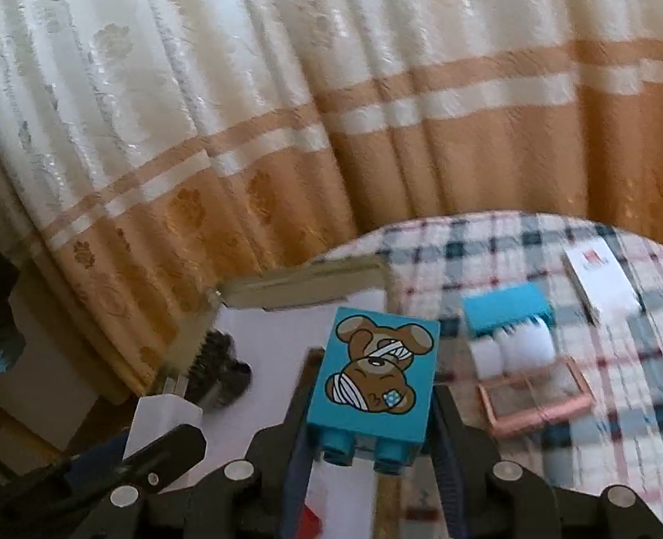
depth from camera for the surface at 214,92
Use meters. Answer in a sentence.
Answer:
It's 0.494 metres away.
depth from camera for the blue block at 375,376
Use meters. Answer in a sentence.
Answer:
It's 0.101 metres away.
depth from camera for the surface at 66,358
Use meters. Answer in a sentence.
Answer:
It's 1.166 metres away.
depth from camera for the surface at 319,356
Use meters. Answer in a sentence.
Answer:
It's 0.304 metres away.
depth from camera for the surface at 631,394
Use meters. Answer in a sentence.
Answer:
It's 0.194 metres away.
